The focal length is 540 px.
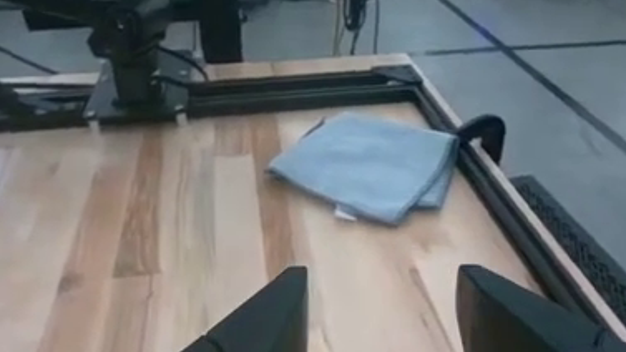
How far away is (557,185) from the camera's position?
202.0 cm

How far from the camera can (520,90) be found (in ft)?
8.868

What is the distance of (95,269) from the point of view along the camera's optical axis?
47.6 cm

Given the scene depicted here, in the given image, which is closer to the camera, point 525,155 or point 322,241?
point 322,241

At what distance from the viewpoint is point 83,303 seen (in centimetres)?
44.2

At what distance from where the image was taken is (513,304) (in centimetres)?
8.3

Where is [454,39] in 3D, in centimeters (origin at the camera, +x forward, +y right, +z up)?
(332.2, 87.2, 84.1)

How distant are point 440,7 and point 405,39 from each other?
673mm

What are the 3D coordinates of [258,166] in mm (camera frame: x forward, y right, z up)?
(611, -61, 10)

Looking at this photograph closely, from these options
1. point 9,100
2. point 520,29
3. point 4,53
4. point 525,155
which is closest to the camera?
point 9,100

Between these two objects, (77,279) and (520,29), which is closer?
(77,279)

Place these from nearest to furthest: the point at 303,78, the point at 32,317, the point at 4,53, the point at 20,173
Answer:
the point at 32,317
the point at 20,173
the point at 303,78
the point at 4,53

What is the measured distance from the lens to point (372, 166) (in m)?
0.583

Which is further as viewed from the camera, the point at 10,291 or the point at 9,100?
the point at 9,100

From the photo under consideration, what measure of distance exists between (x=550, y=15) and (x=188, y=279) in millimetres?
3792

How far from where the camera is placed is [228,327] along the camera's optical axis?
7.8 centimetres

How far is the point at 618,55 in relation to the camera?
10.054 ft

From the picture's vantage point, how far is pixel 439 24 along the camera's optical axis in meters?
3.555

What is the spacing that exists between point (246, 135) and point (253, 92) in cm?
9.9

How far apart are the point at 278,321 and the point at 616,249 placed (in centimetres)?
191.7

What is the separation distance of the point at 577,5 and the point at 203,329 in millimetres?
4155

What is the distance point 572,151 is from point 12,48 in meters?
2.971

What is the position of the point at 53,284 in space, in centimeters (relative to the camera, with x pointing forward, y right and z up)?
(46.1, -21.9, -9.3)
